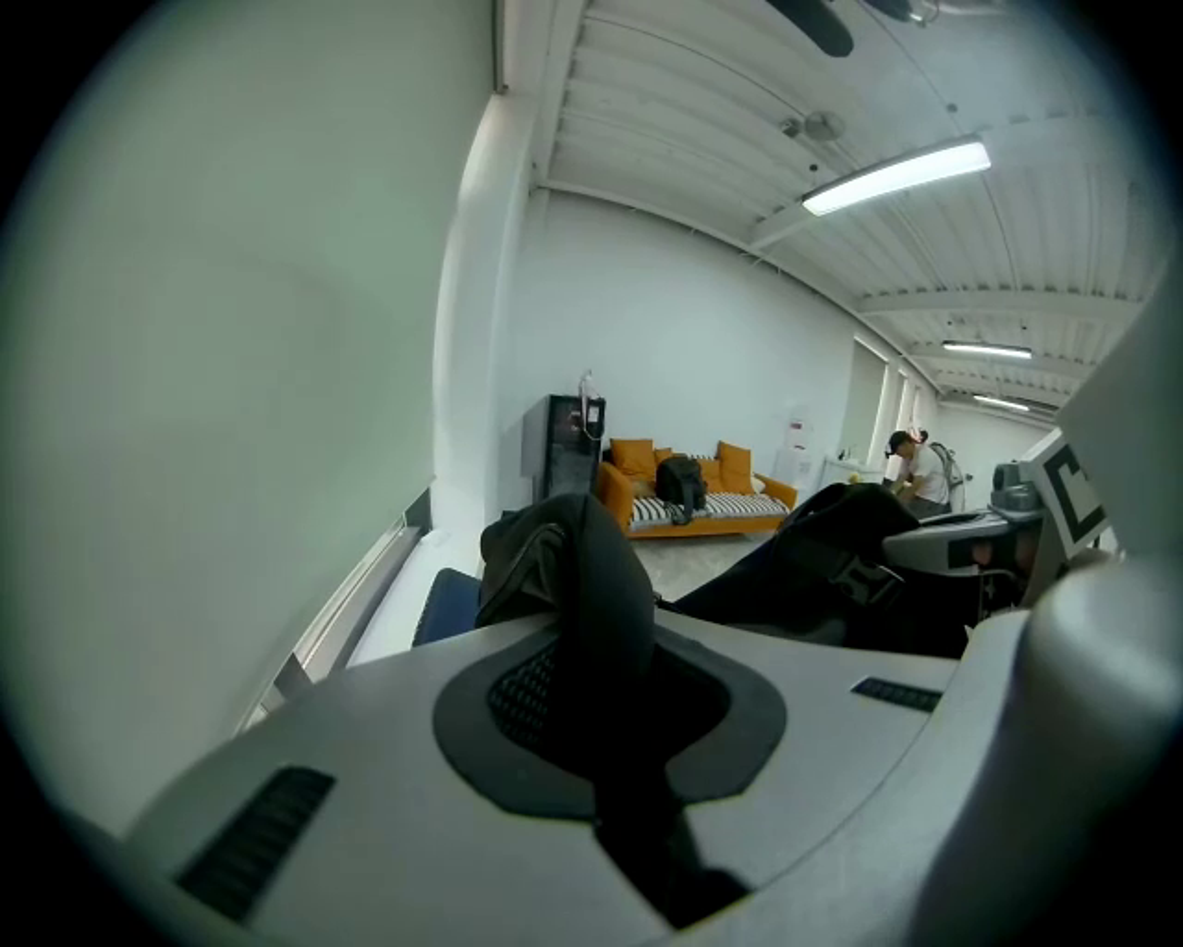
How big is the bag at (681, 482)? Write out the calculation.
Actual size ≈ 45.5 cm
Edge pixels: (681, 457), (681, 524)
Size in the image = 524 - 457 = 67 px
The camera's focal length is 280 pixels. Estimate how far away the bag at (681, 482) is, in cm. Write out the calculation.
Depth = focal length × actual size / size in the image = 280 × 45.5 / 67 = 190.1 cm
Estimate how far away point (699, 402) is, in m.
2.31
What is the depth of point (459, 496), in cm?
113.1
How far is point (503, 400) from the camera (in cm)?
196.2
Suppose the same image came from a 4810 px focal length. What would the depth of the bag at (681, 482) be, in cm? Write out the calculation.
Depth = focal length × actual size / size in the image = 4810 × 45.5 / 67 = 3266.5 cm
